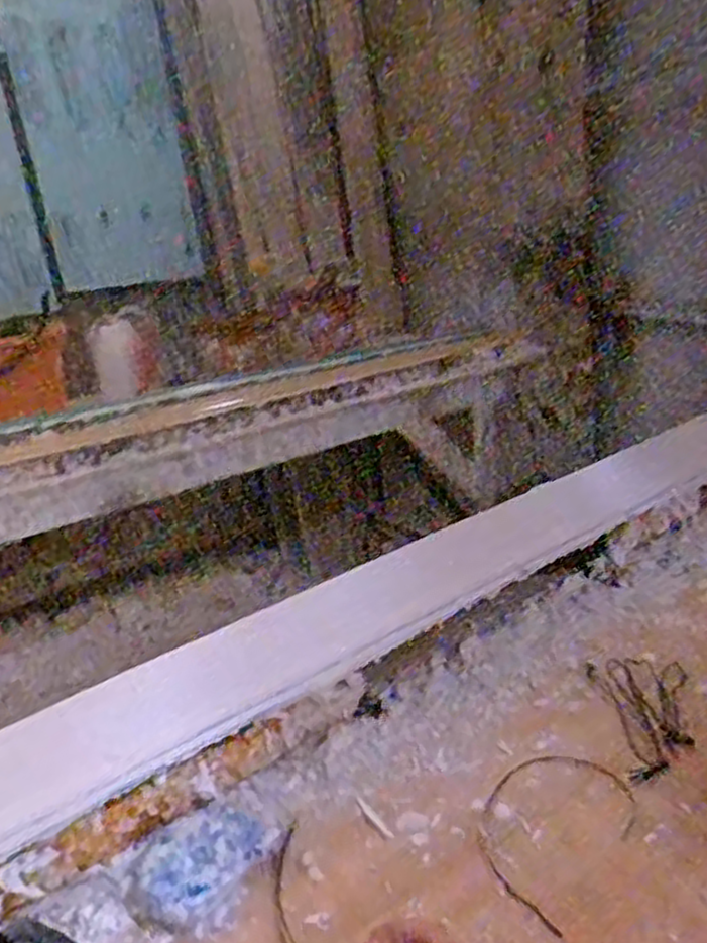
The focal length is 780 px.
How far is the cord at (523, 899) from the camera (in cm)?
56.4
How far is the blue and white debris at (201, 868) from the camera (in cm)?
52.7
